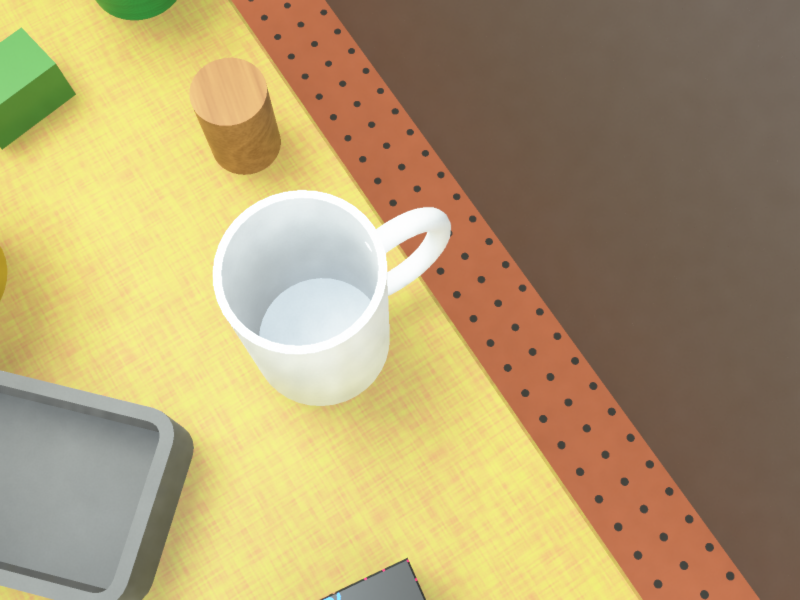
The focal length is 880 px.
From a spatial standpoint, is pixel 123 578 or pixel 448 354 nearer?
pixel 123 578

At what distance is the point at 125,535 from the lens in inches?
15.30

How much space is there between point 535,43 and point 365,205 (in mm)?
404

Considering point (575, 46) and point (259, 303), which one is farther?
point (575, 46)

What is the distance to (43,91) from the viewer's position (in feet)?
1.45

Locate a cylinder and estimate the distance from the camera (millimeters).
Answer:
(236,115), 401 millimeters

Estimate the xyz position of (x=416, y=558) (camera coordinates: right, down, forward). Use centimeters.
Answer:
(0.7, 11.5, 38.9)

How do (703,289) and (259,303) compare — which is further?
(703,289)

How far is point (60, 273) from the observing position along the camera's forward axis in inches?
16.93

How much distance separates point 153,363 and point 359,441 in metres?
0.10

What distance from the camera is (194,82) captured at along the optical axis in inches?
15.98

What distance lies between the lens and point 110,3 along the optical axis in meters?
0.46

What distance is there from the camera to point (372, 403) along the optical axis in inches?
16.15

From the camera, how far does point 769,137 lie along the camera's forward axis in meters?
0.56

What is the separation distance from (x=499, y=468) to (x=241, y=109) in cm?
20.2

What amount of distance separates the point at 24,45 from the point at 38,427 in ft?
0.62

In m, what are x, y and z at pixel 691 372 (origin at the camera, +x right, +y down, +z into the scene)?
(0.285, 0.071, 0.857)

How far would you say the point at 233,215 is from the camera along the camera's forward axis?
440 mm
